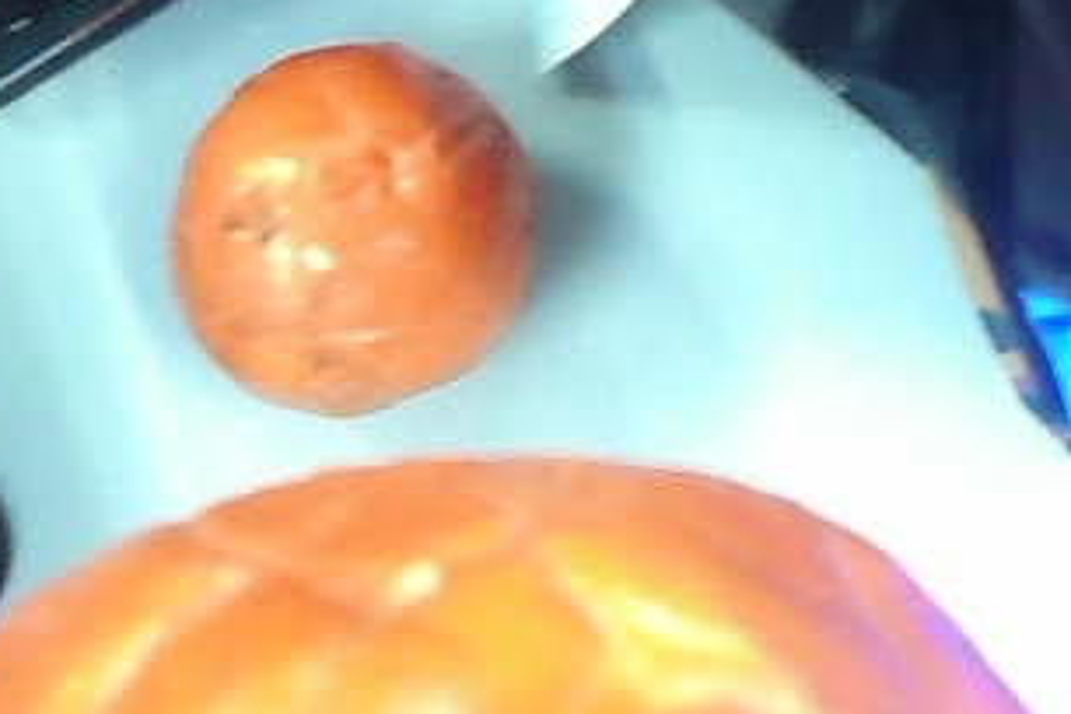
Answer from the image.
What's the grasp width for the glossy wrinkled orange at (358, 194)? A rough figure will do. About 7 centimetres across.
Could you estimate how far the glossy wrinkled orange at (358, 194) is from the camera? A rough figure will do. Estimated at 31 centimetres.
